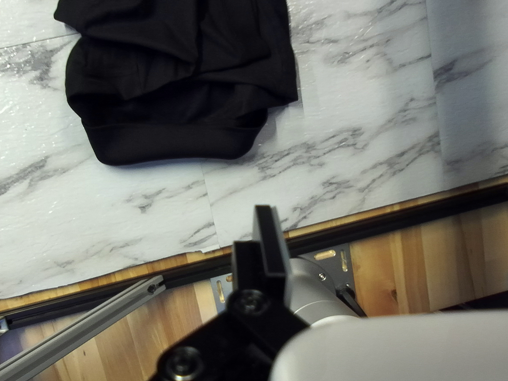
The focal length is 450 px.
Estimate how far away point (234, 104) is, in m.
0.493
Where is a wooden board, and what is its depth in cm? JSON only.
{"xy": [429, 266], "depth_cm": 61.1}
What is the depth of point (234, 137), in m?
0.498
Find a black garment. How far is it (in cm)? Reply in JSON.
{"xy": [181, 63], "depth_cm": 48.0}
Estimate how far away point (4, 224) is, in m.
0.509
